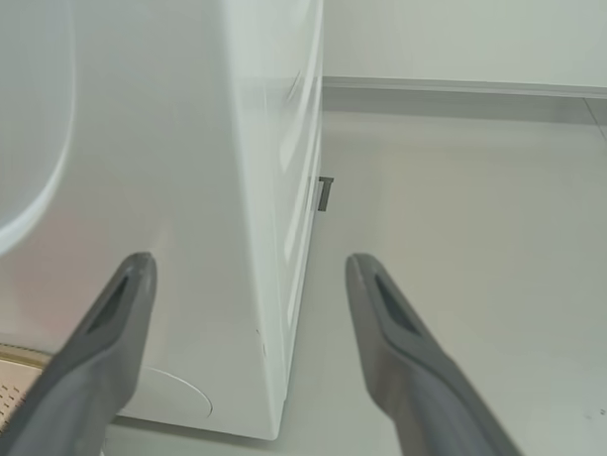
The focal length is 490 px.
Checking: how far is the spot at pixel (604, 245) from my camera right now? Roughly is fine.
about 63 cm
100 cm: is the spot at pixel (533, 18) farther than that from the camera? Answer yes or no.
no
So how far away from us is the spot at pixel (580, 54) in this picture? Roughly is fine.
about 74 cm
